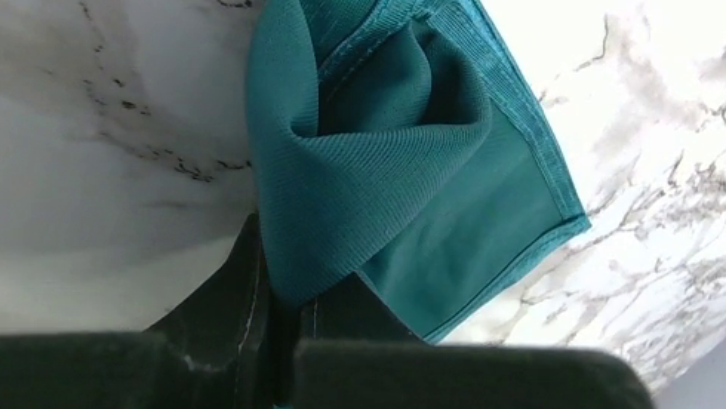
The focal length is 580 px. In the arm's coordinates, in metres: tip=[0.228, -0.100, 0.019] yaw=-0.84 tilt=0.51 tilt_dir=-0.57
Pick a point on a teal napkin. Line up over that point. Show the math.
Teal napkin: at (409, 165)
Spot straight below the gripper: (283, 209)
Error right in the image ≈ 0.010 m
Error up in the image ≈ 0.042 m
Image right, in the arm's axes = (cos(yaw), sin(yaw)) = (cos(-0.84), sin(-0.84)) = (0.667, -0.745)
Image up, in the arm's axes = (-sin(yaw), cos(yaw)) = (0.745, 0.667)
Move = error right × image right + error up × image up = 0.010 × (0.667, -0.745) + 0.042 × (0.745, 0.667) = (0.038, 0.021) m
Target = tip + move = (0.228, -0.100) + (0.038, 0.021) = (0.266, -0.079) m
Length of the move = √(0.038² + 0.021²) = 0.043 m
Lined up already (within 0.02 m)? 0.043 ≥ 0.02, so no
